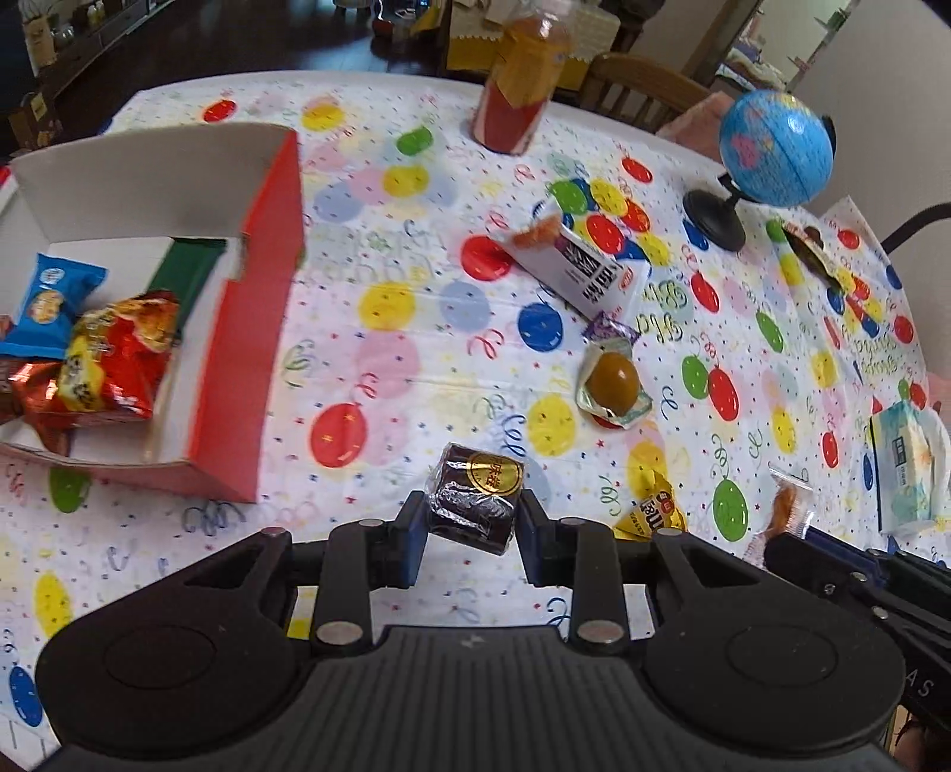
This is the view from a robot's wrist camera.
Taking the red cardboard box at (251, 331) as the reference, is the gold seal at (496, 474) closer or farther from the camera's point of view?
Closer.
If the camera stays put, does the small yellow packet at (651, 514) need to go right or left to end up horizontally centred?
Left.
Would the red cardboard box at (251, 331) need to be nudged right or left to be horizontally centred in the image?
Right.
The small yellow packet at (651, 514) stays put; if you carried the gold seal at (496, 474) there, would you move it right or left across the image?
Right.
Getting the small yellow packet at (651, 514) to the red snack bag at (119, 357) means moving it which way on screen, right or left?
Left.
